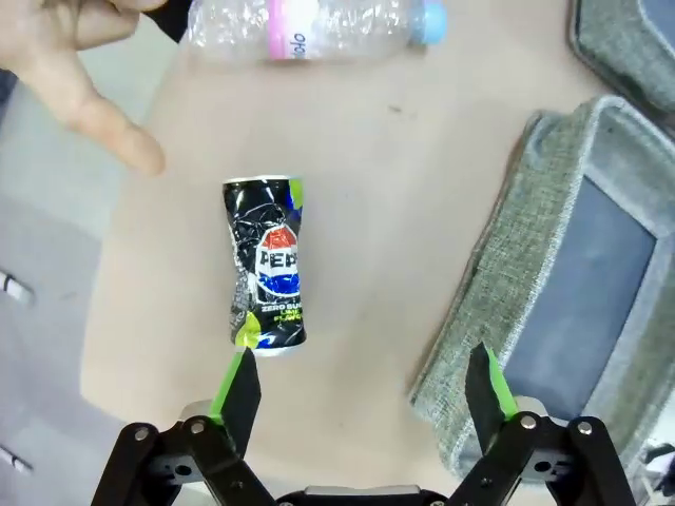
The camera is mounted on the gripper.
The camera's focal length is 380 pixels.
For this image, determine the depth of the point at x=381, y=197. Tell me briefly.
Around 26.8 cm.

How far is the point at x=443, y=163 from me, looking through this camera? Tell me briefly.
26.8 cm from the camera.

Between the point at x=534, y=311 and the point at x=124, y=459, what's the distance? Tell me briefly.
Close to 30.1 cm.

In three-dimensional space, how far apart are the point at x=484, y=417 and the point at x=207, y=46? Tell me briefly.
Around 24.6 cm.

Which is closer: the point at x=70, y=239, the point at x=207, y=46? Tell me briefly.
The point at x=207, y=46 is nearer.

Check which of the point at x=484, y=417 and the point at x=124, y=459 is farther from the camera. Tell me briefly.
That's the point at x=484, y=417.

